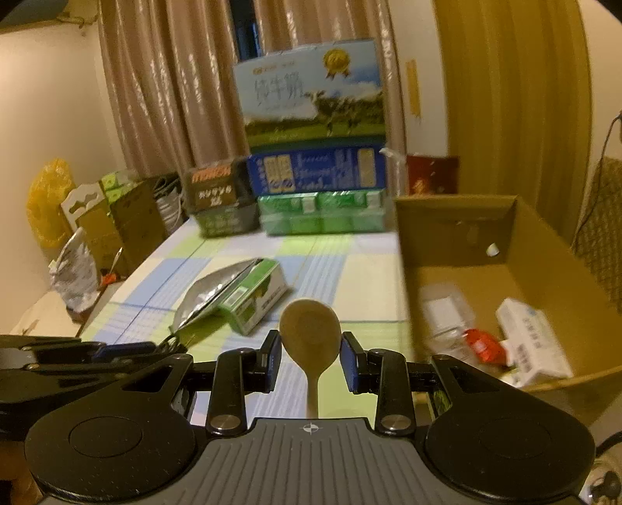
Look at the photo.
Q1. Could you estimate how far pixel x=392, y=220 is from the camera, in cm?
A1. 60.5 cm

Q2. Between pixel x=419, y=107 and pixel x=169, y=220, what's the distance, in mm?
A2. 1405 mm

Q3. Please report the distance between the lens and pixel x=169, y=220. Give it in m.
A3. 1.540 m

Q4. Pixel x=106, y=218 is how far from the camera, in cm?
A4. 104.9 cm

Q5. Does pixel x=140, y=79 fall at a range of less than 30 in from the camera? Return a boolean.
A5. false

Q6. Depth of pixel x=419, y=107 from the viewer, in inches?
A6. 34.4 in

